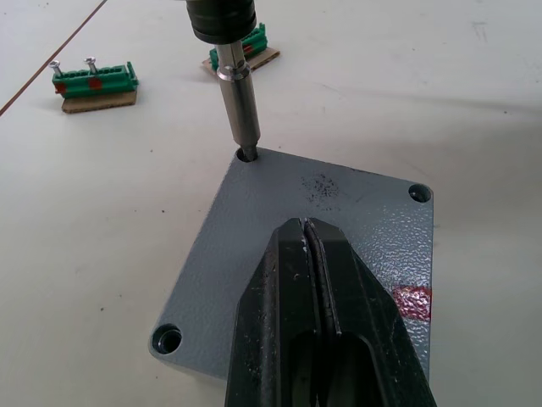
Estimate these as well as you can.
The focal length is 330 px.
Of the surface at (x=118, y=293) and the surface at (x=428, y=270), the one farther from the camera is the surface at (x=118, y=293).
In camera coordinates, the lid at (x=356, y=217) has a depth of 110 millimeters.
Taking depth into account, the surface at (x=428, y=270) and the lid at (x=356, y=217) are 27 millimeters apart.
The segment joining the surface at (x=369, y=239) and the surface at (x=412, y=304) has a length of 23 millimeters.
From the look of it, the surface at (x=342, y=312) is 60 millimeters from the camera.
